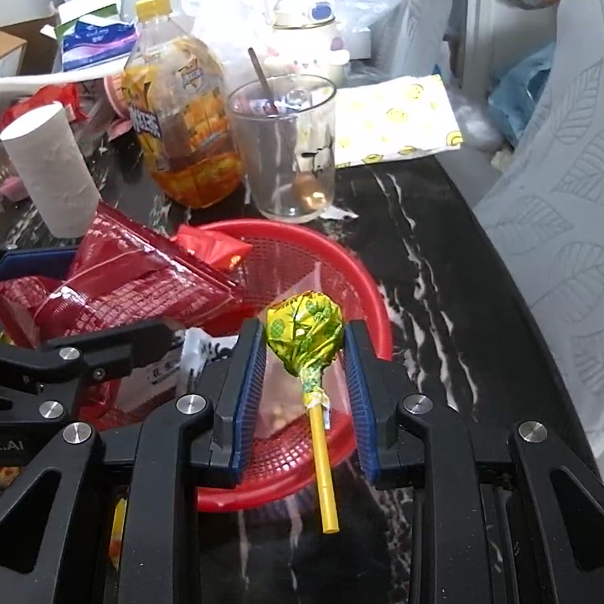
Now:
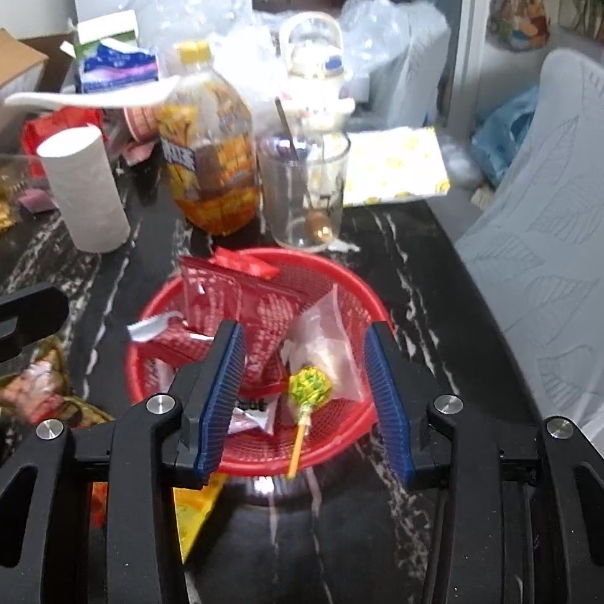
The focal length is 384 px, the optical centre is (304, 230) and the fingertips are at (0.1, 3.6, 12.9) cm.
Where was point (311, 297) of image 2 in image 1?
[293, 276]
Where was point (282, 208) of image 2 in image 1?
[267, 173]
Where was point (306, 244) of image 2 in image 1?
[296, 213]
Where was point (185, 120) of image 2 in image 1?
[143, 81]
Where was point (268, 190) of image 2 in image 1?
[246, 152]
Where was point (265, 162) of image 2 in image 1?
[240, 120]
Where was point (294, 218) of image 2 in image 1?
[282, 184]
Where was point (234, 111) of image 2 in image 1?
[199, 66]
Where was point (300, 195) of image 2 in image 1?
[290, 158]
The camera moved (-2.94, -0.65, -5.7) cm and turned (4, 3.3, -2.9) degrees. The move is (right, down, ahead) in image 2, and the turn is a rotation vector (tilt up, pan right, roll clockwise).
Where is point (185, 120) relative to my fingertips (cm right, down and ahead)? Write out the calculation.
In image 1: (143, 81)
Lens distortion: too large to triangulate
Estimated depth: about 32.9 cm
Right of the camera: about -10.9 cm
Down from the camera: about -10.1 cm
Offset = (right, down, depth) - fingertips = (-10.9, -10.1, 32.9) - (0.1, 3.6, 12.9) = (-11.0, -13.7, 20.0) cm
Between the fingers? no
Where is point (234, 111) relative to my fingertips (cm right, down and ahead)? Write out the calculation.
In image 1: (199, 66)
Lens distortion: too large to triangulate
Estimated depth: about 34.1 cm
Right of the camera: about -6.6 cm
Down from the camera: about -11.2 cm
Offset = (right, down, depth) - fingertips = (-6.6, -11.2, 34.1) - (0.1, 3.6, 12.9) = (-6.7, -14.8, 21.2) cm
Between the fingers? no
